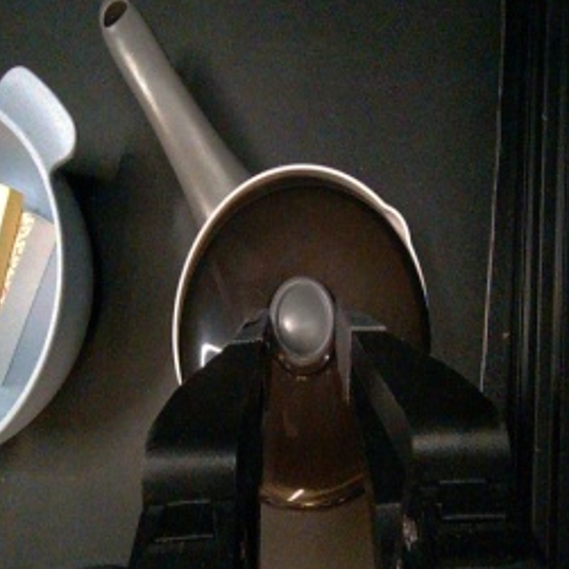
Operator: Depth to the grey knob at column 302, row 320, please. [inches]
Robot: 5.1 in
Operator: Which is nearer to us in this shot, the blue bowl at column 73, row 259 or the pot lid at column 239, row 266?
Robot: the pot lid
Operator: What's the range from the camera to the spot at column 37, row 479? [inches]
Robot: 8.3 in
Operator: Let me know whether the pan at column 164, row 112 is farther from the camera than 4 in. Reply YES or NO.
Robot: YES
